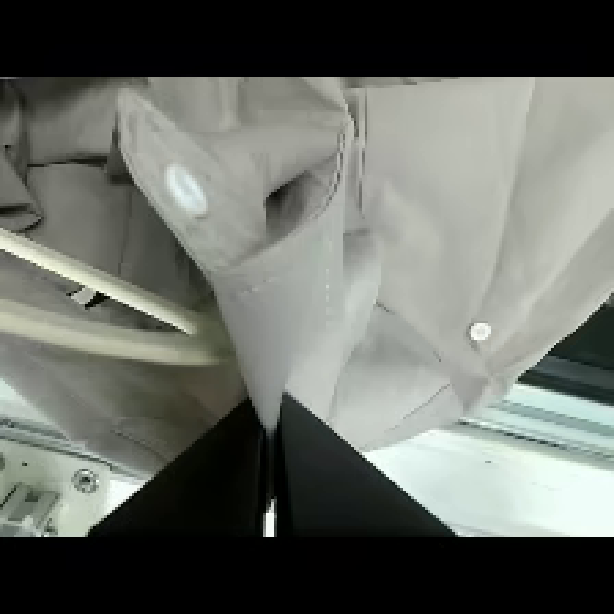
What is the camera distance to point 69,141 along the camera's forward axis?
1.209ft

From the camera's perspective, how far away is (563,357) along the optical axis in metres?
0.411

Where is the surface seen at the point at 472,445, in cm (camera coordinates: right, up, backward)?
(14.4, -7.4, -44.0)

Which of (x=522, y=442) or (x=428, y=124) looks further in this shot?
(x=522, y=442)

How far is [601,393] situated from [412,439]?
4.98 inches

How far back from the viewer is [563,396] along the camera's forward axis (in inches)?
16.56

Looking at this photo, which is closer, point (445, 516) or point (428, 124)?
point (428, 124)

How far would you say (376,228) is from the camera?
325mm

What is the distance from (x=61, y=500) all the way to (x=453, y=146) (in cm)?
36.7

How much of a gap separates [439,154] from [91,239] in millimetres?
206

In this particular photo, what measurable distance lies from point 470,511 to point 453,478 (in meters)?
0.031

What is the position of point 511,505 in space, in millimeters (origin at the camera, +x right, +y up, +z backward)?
(176, -119, -453)

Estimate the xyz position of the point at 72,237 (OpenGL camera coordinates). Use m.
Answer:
(-0.118, 0.062, -0.382)

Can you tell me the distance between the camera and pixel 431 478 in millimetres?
452

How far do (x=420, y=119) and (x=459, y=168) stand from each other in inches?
1.26

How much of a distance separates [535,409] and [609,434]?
0.052 meters

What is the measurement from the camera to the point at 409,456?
1.466 feet

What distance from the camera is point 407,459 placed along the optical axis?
44.8 centimetres

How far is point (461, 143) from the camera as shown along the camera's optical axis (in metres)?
0.317

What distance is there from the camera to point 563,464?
0.438 metres
